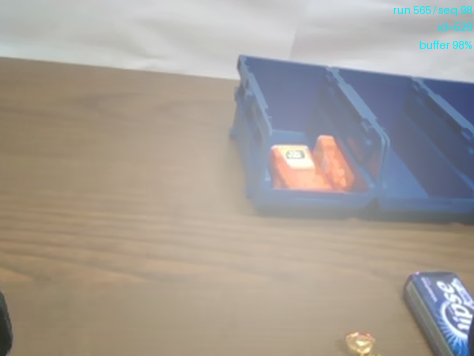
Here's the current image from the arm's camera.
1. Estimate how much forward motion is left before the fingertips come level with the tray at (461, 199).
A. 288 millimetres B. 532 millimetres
A.
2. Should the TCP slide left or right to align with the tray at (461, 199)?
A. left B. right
B.
